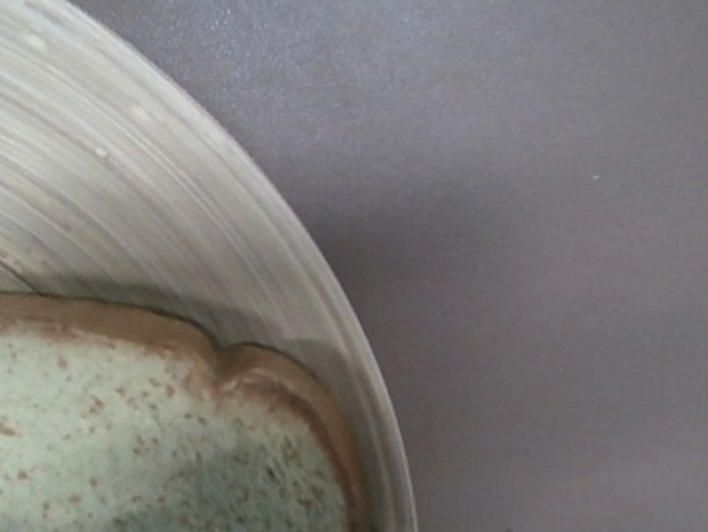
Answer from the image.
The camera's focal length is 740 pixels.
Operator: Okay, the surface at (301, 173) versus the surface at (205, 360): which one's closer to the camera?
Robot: surface at (205, 360)
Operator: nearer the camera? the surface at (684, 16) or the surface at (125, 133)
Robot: surface at (125, 133)
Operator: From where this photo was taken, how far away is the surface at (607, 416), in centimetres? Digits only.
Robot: 21.1
